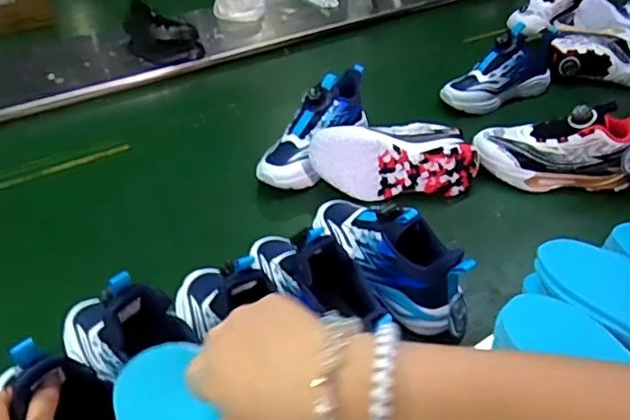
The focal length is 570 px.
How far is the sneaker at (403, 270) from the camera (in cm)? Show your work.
Edges: (337, 199), (460, 341)
Actual size across the line of sight ≈ 22.2 cm
Size in pixels = √((460 - 337)² + (341 - 199)²) = 188 px
Depth = focal length × actual size / size in pixels = 570 × 22.2 / 188 = 67.3 cm
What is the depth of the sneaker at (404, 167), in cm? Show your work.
Edges: (311, 166), (478, 157)
Actual size across the line of sight ≈ 24.4 cm
Size in pixels = √((478 - 311)² + (166 - 157)²) = 167 px
Depth = focal length × actual size / size in pixels = 570 × 24.4 / 167 = 83.3 cm
